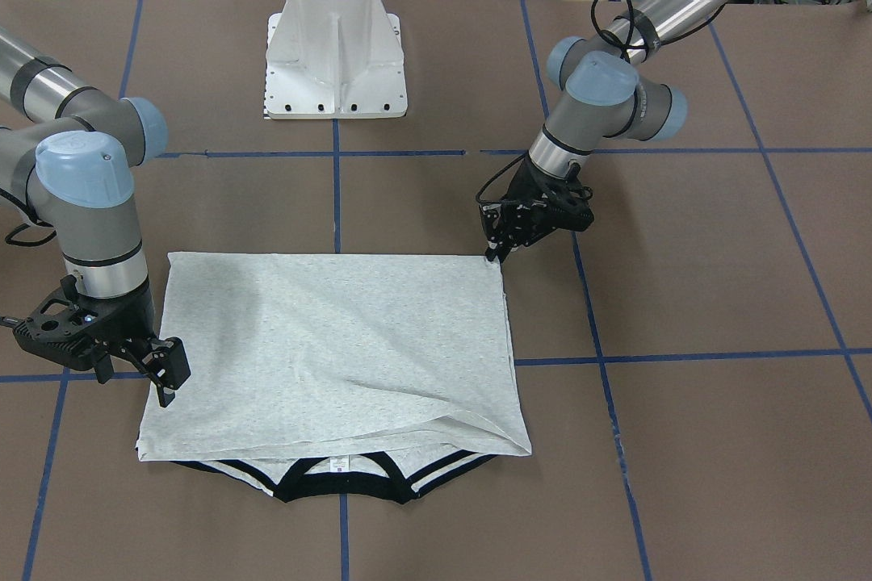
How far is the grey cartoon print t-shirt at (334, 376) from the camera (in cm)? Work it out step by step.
Edge pixels: (334, 252), (334, 499)
True size ≈ 37.0 cm
Apparent size = 499 − 252 = 247 px
Focal length ≈ 560 px
Distance from the camera = focal length × true size ÷ apparent size = 560 × 37.0 ÷ 247 = 83.9 cm
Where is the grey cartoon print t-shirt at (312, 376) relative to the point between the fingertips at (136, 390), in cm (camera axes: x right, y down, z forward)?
20.8, -0.1, 10.9
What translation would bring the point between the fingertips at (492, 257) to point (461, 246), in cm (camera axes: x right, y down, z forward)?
-4.8, -2.0, 2.3
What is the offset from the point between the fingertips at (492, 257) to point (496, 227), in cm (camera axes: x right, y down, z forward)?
-0.5, -4.2, -5.6
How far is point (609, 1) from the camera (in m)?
1.19
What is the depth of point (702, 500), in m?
0.78
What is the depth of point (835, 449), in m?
0.81
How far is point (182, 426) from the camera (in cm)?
77.2
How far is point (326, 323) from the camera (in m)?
0.85
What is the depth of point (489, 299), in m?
0.87
